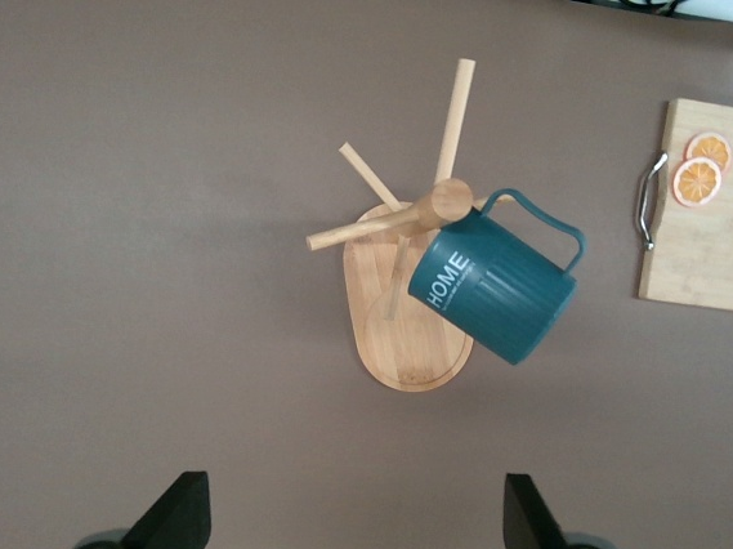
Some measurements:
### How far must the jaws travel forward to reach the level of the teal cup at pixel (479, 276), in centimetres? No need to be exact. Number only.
18

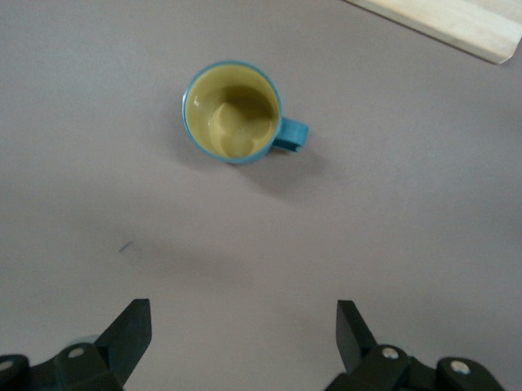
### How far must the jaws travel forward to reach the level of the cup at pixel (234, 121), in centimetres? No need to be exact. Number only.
20

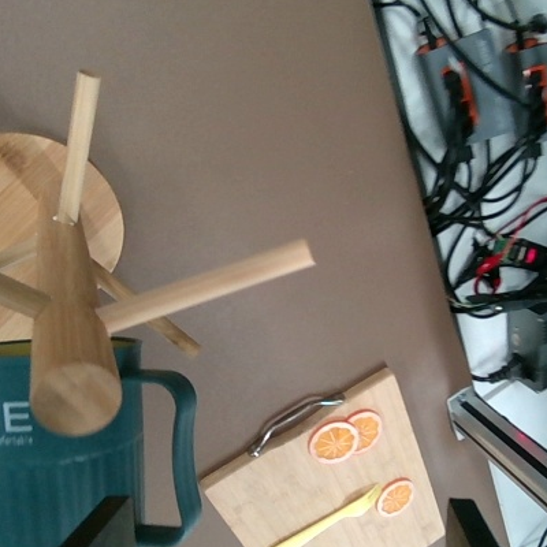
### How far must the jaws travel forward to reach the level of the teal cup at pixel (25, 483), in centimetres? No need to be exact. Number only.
3

